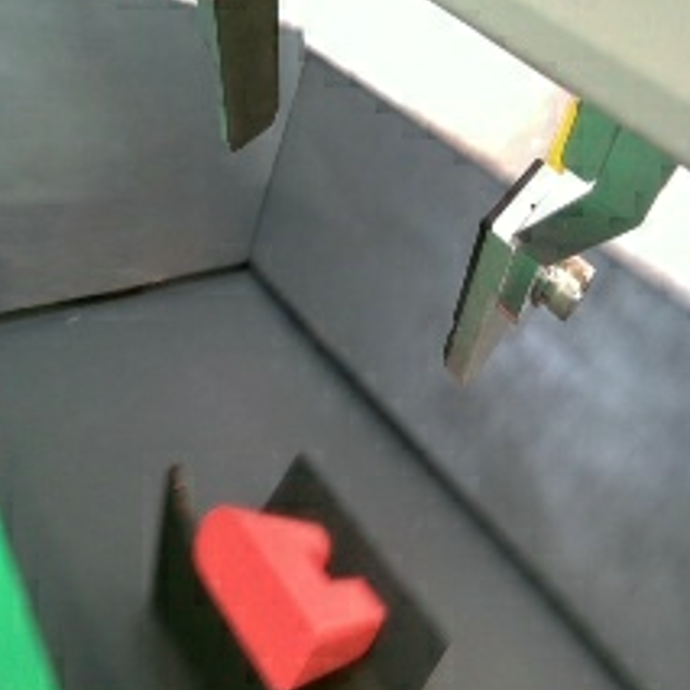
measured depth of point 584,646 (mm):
354
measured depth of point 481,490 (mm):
395
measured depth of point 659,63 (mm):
61
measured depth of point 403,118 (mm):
535
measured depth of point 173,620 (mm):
254
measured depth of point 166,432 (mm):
349
